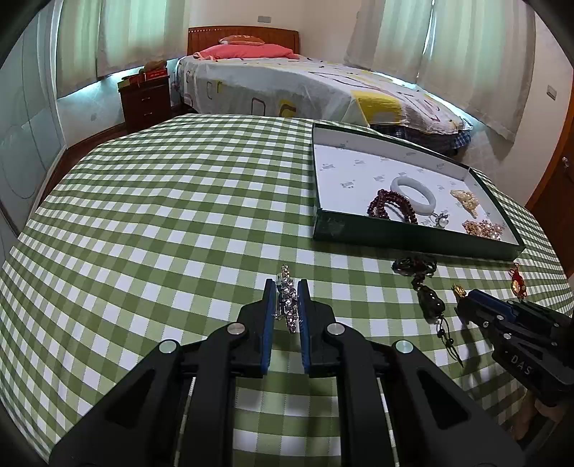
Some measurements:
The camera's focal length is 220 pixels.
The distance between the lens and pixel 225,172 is 25.6 centimetres.
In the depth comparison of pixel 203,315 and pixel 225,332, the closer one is pixel 225,332.
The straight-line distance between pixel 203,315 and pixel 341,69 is 156.4 centimetres.
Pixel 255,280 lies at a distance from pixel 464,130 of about 167.3 centimetres.
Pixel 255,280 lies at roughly 16.2 centimetres from the camera.
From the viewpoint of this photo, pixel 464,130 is 102.8 centimetres away.
